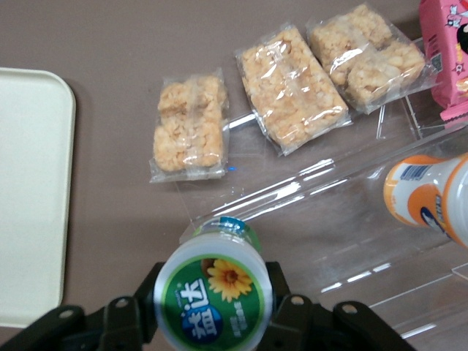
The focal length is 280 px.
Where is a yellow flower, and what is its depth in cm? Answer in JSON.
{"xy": [229, 281], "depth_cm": 12.4}
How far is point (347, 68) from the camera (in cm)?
25.0
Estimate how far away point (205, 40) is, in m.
0.293
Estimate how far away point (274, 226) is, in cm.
29.1
